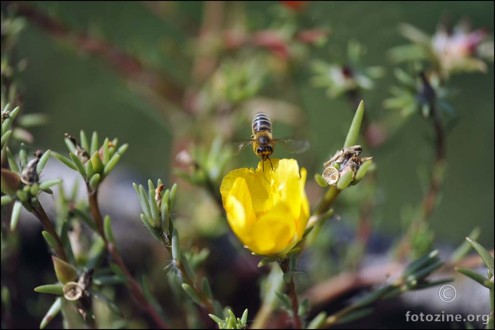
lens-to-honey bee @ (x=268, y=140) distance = 18 centimetres
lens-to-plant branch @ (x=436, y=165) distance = 21 centimetres
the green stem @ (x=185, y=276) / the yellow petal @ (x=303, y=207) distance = 3 centimetres
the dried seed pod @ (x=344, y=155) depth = 15 centimetres
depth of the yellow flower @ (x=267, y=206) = 16 centimetres
